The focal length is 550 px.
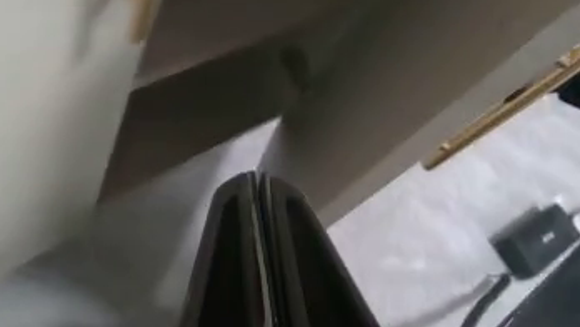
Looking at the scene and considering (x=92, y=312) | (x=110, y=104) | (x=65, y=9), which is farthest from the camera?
(x=92, y=312)

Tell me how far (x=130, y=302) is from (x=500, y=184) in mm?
872

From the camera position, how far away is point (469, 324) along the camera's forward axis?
105.3 centimetres

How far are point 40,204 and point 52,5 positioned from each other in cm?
29.1

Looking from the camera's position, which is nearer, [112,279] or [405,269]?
[112,279]

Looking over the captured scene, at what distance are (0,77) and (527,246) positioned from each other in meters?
1.11

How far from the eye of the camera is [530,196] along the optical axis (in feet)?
4.29

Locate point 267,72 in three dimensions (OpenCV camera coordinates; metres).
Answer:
(-0.041, -0.145, 0.904)

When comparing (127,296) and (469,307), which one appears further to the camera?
(469,307)

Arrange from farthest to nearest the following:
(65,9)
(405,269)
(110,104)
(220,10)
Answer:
(405,269), (220,10), (110,104), (65,9)

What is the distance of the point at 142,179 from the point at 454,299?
2.137ft

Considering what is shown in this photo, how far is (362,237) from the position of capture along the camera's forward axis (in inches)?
40.54

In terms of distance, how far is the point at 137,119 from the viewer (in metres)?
0.79

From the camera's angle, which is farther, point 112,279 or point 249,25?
point 112,279

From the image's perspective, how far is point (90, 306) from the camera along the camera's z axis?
0.75 m

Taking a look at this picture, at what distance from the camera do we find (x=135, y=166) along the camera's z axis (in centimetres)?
76.0

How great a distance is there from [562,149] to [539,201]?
0.667ft

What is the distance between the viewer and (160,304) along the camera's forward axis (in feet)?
2.62

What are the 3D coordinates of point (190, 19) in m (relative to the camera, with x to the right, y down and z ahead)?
(-0.102, -0.144, 0.558)

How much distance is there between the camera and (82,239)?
79.4cm

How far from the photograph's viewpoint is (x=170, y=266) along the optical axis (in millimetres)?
837

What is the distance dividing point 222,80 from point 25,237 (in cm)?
42.9

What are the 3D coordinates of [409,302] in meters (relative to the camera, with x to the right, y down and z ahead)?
(0.215, 0.256, 1.017)
